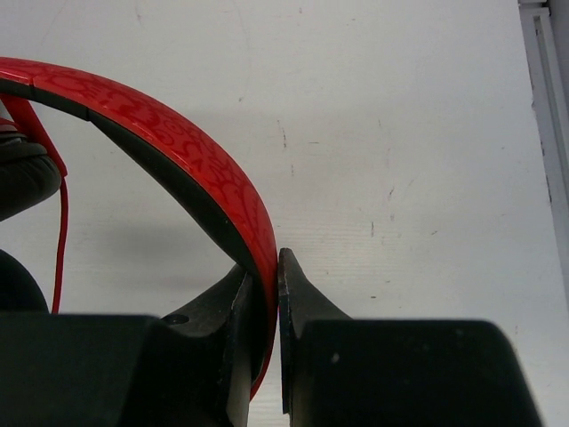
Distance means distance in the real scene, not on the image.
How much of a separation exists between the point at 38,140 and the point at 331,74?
1.083 feet

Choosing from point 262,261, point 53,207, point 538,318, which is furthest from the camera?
point 53,207

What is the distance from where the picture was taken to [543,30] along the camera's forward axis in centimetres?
41.4

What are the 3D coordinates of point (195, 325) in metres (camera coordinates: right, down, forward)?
(-0.020, 0.024, 0.078)

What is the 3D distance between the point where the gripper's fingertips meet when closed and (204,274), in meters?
0.225

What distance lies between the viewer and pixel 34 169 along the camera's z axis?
4.71 inches

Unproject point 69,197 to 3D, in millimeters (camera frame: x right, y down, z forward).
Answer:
(-234, -23, 376)

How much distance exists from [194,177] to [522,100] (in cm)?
42.3

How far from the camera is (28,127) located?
0.412 ft

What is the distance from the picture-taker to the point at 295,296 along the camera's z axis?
0.102 metres

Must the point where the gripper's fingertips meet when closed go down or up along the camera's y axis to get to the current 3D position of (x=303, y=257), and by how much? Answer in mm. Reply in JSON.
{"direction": "down", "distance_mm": 23}

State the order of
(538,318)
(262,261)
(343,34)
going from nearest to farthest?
1. (262,261)
2. (538,318)
3. (343,34)

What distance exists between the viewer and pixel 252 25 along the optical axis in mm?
406

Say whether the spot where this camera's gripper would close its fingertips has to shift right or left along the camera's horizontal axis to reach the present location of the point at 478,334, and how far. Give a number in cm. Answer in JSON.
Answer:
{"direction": "right", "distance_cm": 2.5}

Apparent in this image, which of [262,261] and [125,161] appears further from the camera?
[125,161]

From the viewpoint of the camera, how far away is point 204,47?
1.321ft

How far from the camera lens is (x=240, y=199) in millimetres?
107

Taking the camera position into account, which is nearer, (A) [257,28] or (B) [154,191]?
(B) [154,191]

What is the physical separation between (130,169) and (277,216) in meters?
0.170

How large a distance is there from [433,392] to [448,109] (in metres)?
0.412

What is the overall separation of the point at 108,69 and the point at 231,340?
427mm

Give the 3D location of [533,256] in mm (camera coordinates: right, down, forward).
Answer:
(254, 39, 351)

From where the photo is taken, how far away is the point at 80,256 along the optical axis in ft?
1.194

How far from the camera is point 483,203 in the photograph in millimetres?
362

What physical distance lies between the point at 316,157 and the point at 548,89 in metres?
0.283

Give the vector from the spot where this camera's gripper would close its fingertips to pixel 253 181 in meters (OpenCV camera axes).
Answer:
(-0.027, -0.057, 0.224)

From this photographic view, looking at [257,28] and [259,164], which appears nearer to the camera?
[259,164]
